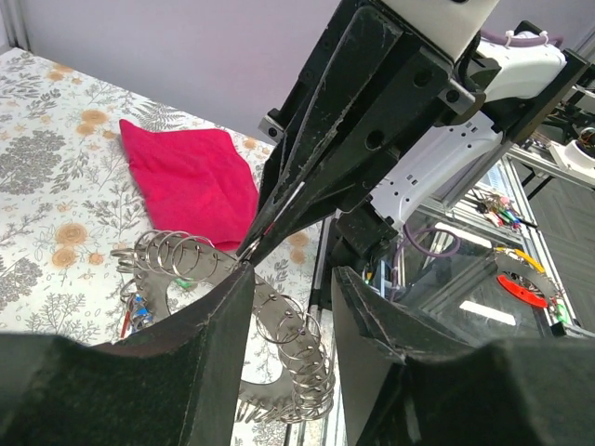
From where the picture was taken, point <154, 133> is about 68 cm away.
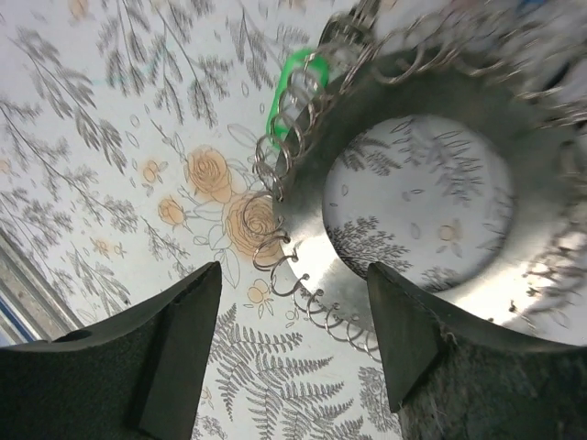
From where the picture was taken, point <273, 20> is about 17 cm away.
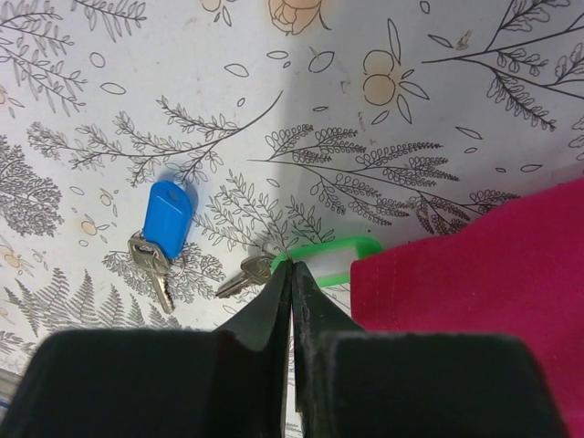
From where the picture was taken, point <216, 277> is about 18 cm away.
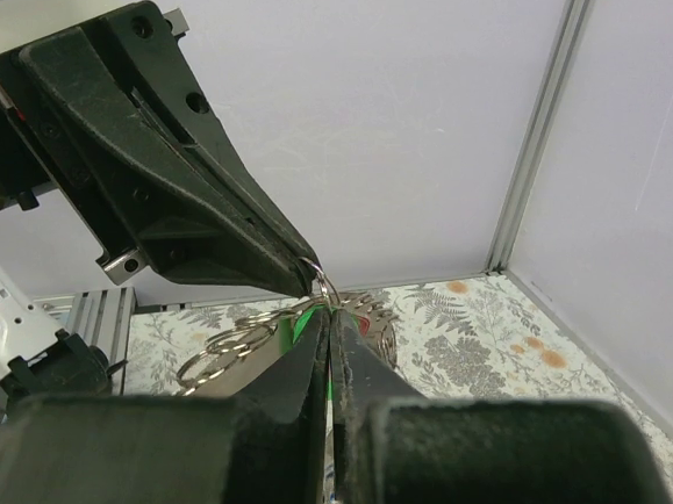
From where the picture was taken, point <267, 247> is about 16 cm away.
